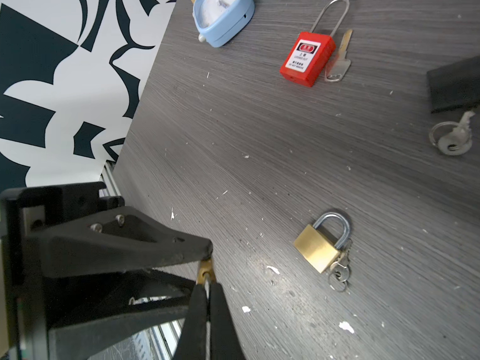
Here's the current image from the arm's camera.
Question: If the two vertical halves of the frame changed places, would the key located at [337, 66] be found to the right of the centre line?
Answer: No

Question: To centre the brass padlock in the photo, should the brass padlock be slid right or left, as seen from the camera?
Answer: Left

